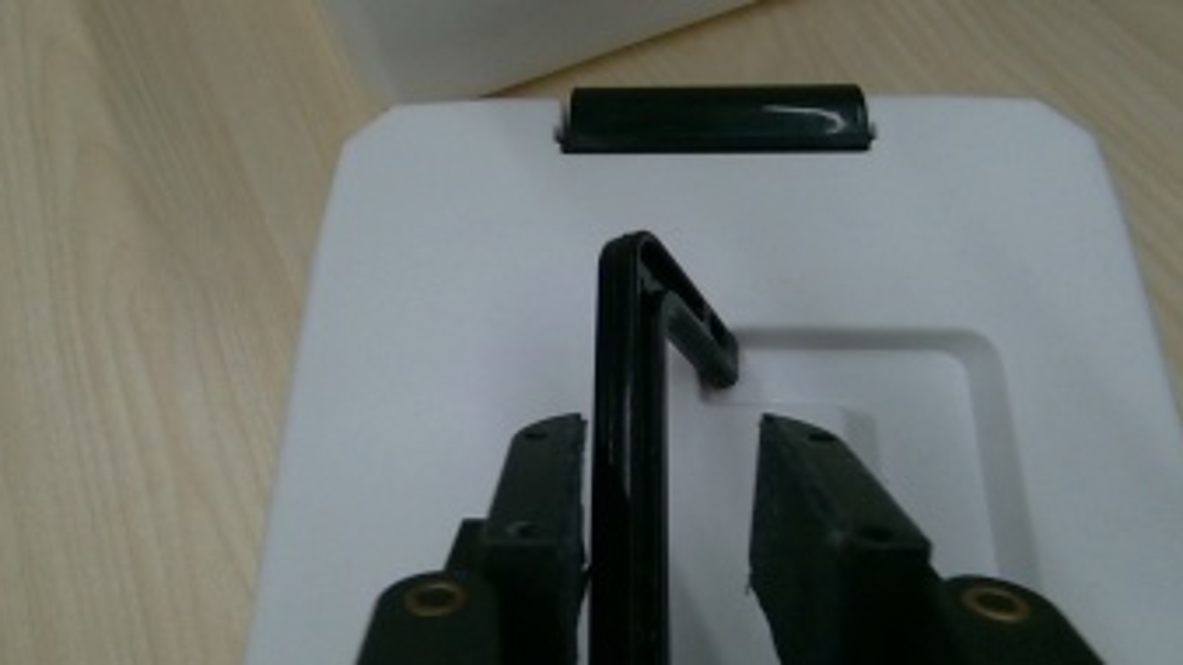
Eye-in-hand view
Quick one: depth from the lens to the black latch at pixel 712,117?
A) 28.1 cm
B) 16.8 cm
B
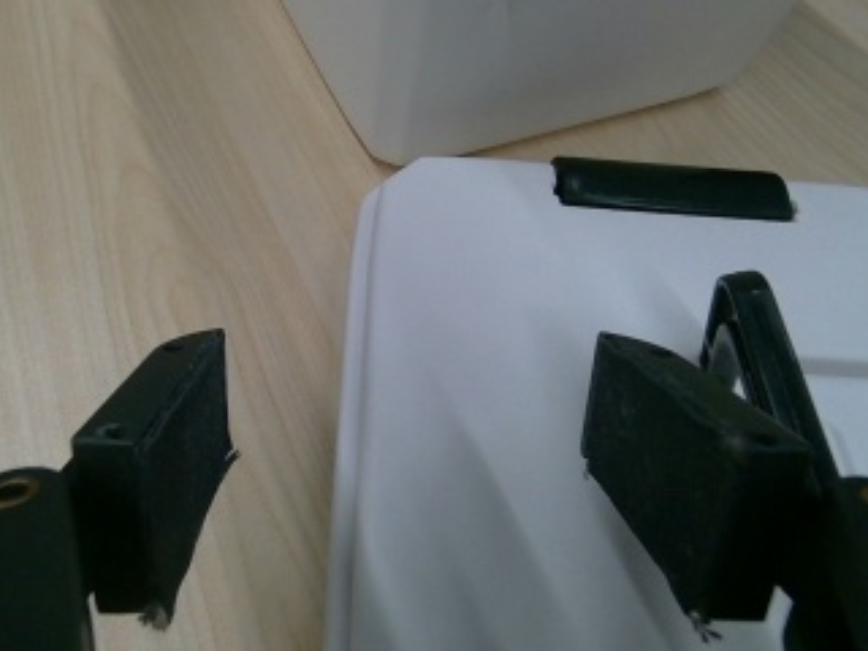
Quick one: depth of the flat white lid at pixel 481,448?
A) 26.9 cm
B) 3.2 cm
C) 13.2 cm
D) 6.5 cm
C
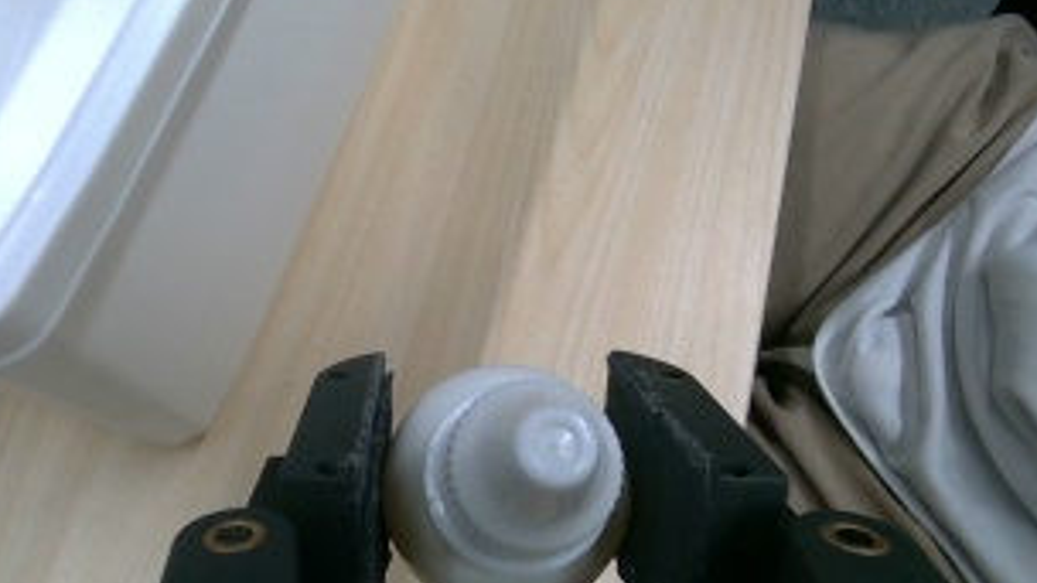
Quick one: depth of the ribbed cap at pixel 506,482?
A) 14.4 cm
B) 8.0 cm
B
